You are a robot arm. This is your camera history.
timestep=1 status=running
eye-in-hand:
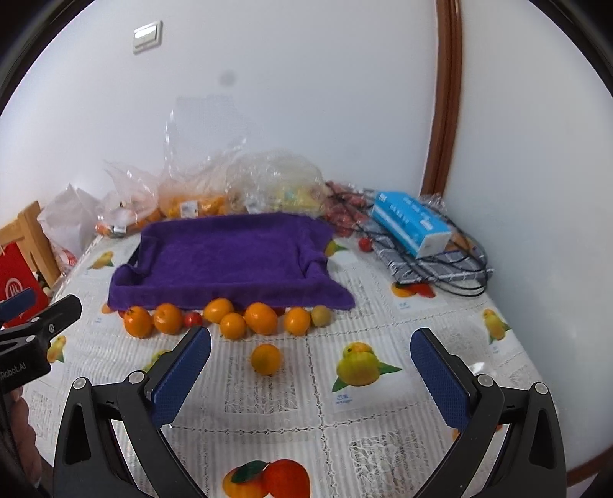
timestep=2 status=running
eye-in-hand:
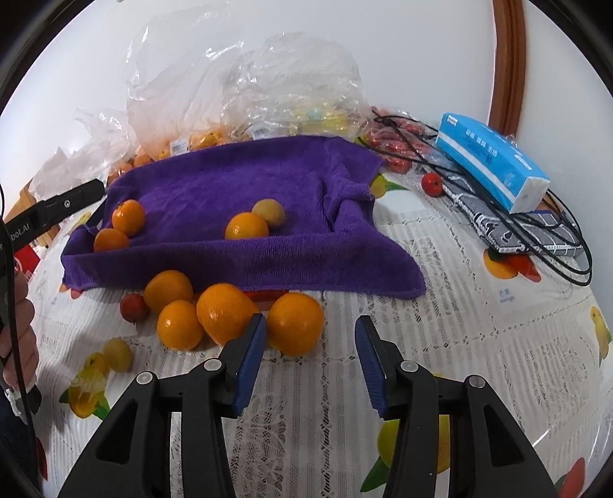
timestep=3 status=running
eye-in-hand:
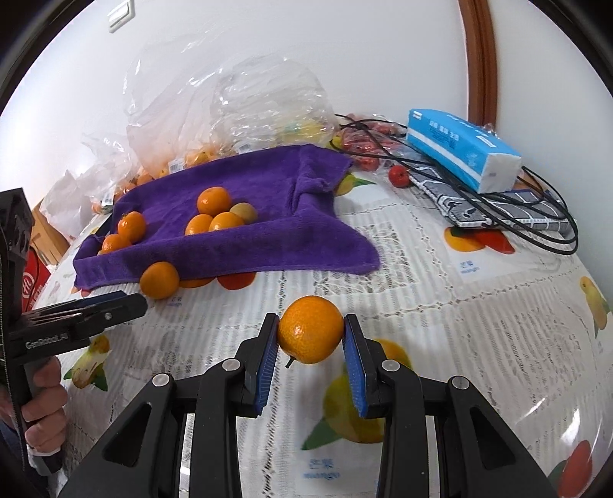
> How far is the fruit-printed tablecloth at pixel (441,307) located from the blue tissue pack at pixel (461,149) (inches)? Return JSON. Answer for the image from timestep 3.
{"value_in": 7.5}
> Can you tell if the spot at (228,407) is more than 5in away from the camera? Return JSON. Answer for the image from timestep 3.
{"value": false}
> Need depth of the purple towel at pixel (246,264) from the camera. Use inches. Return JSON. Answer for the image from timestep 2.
{"value_in": 5.9}
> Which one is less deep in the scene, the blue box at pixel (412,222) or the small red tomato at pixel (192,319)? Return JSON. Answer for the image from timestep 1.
{"value": "small red tomato"}
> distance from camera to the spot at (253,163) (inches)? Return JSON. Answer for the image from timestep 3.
{"value_in": 12.8}
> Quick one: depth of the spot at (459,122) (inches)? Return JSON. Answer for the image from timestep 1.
{"value_in": 18.2}
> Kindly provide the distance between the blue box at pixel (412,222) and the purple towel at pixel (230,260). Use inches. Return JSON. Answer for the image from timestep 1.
{"value_in": 12.9}
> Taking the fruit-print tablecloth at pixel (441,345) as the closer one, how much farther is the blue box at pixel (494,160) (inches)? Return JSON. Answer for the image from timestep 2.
{"value_in": 2.4}
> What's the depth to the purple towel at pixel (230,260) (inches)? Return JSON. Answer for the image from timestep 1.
{"value_in": 15.4}
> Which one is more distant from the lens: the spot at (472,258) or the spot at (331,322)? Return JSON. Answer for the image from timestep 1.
{"value": "spot at (472,258)"}
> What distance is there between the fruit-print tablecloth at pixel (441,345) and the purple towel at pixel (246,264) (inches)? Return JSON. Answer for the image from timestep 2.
{"value_in": 5.4}
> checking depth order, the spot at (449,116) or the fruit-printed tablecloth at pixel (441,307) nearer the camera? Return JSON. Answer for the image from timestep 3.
{"value": "fruit-printed tablecloth at pixel (441,307)"}
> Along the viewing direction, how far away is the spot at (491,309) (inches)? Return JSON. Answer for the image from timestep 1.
{"value_in": 12.5}
